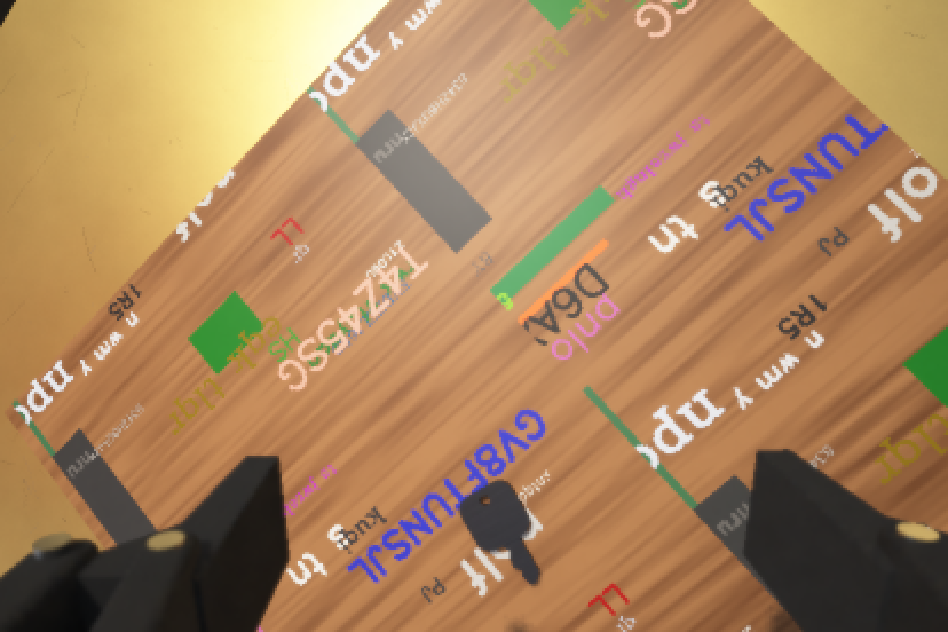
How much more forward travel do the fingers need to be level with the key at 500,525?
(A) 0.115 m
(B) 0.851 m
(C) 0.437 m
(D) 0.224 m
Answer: A
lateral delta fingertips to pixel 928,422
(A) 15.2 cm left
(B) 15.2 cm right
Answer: B
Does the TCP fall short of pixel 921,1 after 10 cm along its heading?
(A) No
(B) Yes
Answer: B
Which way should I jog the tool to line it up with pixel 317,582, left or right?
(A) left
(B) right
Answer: A
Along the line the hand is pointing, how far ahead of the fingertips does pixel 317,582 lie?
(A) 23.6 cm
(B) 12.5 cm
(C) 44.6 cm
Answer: B
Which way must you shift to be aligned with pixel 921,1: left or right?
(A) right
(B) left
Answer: A
